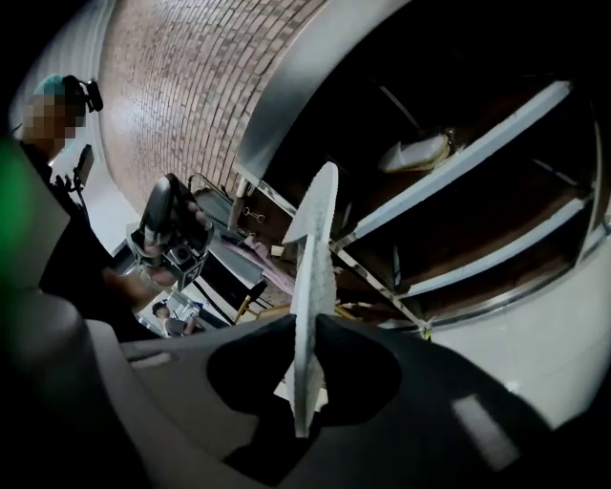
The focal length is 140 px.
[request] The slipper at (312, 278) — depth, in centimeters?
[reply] 10.7 cm
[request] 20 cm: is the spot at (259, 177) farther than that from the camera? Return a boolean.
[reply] True
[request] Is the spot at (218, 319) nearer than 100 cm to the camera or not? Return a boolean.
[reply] False
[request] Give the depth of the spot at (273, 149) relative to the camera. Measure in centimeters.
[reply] 22.7 cm
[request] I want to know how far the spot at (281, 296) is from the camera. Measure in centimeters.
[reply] 180.5 cm
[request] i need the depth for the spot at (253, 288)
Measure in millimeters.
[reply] 993 mm
